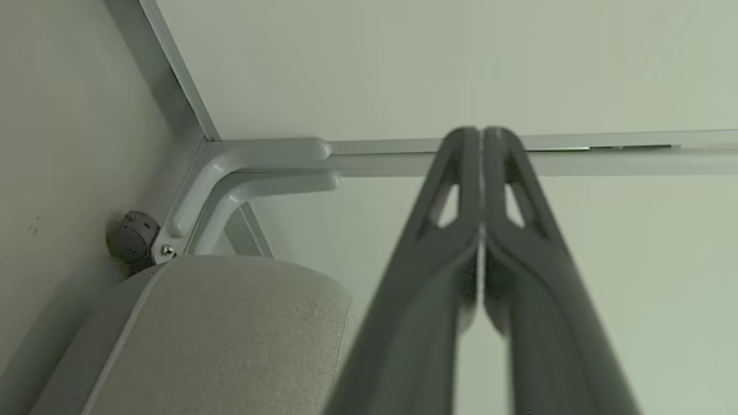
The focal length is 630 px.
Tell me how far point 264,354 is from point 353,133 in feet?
1.154

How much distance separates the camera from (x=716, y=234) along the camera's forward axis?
3.053 ft

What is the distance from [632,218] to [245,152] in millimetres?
589

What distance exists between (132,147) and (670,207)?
30.15 inches

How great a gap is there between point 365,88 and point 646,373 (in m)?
0.901

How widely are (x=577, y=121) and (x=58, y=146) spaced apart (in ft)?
2.056

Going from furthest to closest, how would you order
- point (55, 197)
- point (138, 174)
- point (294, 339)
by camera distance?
point (138, 174) > point (55, 197) > point (294, 339)

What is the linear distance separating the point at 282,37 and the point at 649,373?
3.356ft

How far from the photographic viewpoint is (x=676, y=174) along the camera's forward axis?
33.44 inches

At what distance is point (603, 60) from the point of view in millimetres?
727

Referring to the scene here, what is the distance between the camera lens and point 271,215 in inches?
41.67

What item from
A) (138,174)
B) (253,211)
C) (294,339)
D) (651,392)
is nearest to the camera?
(294,339)

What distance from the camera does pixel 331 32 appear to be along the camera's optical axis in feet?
2.484

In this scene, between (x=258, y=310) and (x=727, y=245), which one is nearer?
(x=258, y=310)

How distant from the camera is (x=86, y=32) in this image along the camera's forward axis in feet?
2.518

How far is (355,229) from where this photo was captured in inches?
41.57

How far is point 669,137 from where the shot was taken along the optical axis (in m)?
0.808

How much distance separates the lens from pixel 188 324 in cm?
67.8

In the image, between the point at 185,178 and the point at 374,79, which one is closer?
the point at 374,79

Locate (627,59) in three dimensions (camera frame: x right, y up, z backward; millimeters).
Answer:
(316, 179, -718)

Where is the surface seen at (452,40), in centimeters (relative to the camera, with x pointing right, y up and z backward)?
(10.1, 20.2, -73.8)

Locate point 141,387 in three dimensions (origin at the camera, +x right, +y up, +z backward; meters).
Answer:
(-0.206, -0.163, -0.638)
